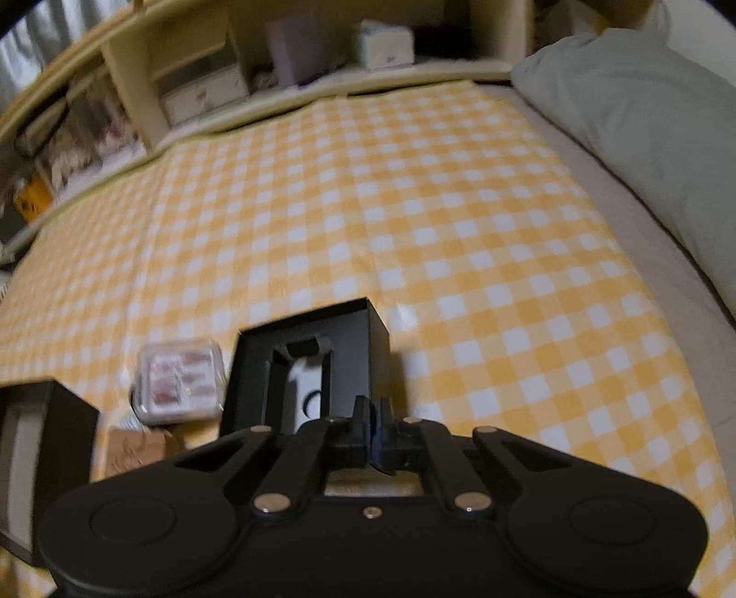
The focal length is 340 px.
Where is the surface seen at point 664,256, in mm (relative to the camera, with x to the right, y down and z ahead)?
(311, -67, 265)

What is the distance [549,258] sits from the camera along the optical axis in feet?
0.903

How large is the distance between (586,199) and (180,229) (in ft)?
1.575

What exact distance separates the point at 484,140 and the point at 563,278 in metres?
0.226

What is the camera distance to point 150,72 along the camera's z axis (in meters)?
0.418

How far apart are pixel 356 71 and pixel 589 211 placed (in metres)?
0.489

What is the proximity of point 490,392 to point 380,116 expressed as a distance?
0.405 meters

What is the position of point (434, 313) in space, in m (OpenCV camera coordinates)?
(0.046, -0.005, 0.263)

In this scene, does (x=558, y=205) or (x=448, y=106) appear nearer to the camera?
(x=558, y=205)

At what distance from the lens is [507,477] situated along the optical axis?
2.57 inches

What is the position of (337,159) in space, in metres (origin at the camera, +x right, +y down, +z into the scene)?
(-0.045, -0.193, 0.381)

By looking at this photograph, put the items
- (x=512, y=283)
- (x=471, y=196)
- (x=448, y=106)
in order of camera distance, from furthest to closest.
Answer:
1. (x=448, y=106)
2. (x=471, y=196)
3. (x=512, y=283)

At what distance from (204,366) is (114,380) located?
4.99 inches

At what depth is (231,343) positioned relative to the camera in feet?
0.915

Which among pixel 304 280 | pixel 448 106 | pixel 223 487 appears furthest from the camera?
pixel 448 106

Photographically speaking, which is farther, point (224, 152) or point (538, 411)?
point (224, 152)

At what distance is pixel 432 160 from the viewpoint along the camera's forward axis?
1.190 ft

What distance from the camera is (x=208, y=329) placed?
290 millimetres

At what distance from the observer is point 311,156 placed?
1.293 feet

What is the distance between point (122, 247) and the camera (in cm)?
37.1

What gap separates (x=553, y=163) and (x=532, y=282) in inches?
7.84

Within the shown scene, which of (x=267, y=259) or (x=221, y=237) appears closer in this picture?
(x=267, y=259)

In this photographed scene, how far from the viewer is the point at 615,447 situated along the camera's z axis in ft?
0.599
